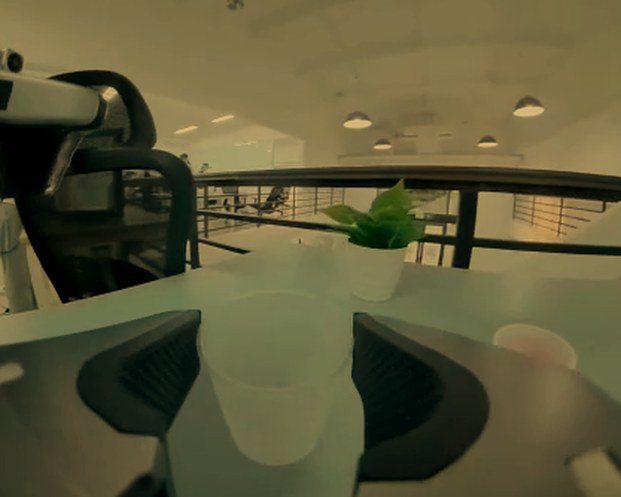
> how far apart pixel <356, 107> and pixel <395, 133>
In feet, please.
approximately 4.7ft
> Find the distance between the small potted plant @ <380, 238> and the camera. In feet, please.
approximately 1.3ft
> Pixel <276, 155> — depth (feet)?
approximately 20.1ft
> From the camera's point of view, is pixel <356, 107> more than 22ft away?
no
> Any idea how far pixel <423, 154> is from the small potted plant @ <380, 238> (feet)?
approximately 22.2ft
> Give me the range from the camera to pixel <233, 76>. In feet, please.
approximately 10.8ft
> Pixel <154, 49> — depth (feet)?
approximately 6.5ft
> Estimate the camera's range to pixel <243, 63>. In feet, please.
approximately 10.6ft
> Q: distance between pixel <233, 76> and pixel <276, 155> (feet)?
approximately 9.6ft
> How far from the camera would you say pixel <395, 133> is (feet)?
approximately 19.0ft
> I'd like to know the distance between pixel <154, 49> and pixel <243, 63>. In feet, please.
approximately 5.8ft
